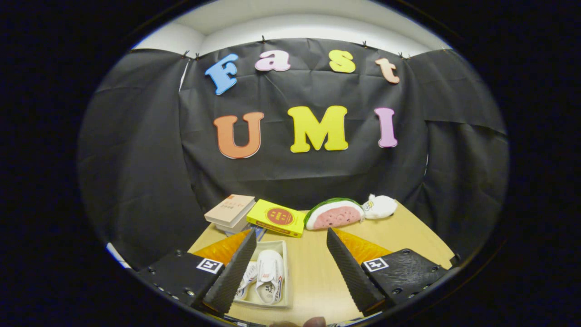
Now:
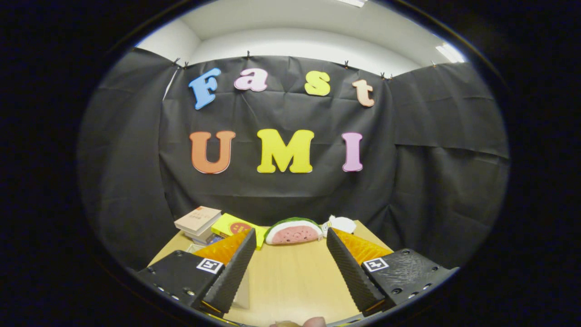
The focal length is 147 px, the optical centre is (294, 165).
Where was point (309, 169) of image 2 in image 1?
[345, 145]
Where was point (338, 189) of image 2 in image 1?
[375, 166]
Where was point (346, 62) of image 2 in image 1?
[364, 43]
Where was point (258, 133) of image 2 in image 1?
[289, 112]
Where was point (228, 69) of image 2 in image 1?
[244, 54]
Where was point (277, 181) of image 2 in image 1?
[312, 160]
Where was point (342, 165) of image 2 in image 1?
[378, 141]
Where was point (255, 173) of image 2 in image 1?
[288, 154]
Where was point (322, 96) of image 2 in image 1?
[349, 73]
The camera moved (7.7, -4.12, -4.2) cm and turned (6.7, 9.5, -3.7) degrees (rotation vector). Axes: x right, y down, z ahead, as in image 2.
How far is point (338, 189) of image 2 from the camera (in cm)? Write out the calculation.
Same point in image 1: (375, 166)
Lens distortion: too large to triangulate
Depth by eye ≈ 97.6 cm
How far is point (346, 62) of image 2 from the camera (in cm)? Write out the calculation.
Same point in image 1: (364, 43)
Lens distortion: too large to triangulate
Depth by eye ≈ 87.8 cm
